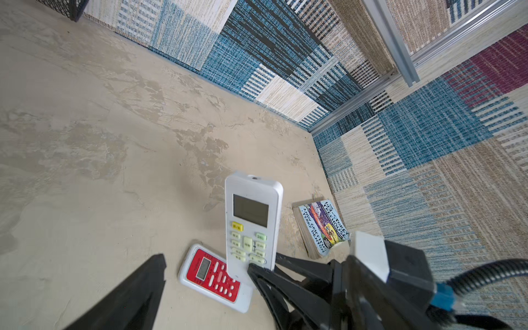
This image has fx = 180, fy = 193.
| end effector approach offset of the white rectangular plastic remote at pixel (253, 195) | 70 millimeters |
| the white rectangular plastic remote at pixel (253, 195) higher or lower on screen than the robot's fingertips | higher |
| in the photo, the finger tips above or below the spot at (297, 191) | below |
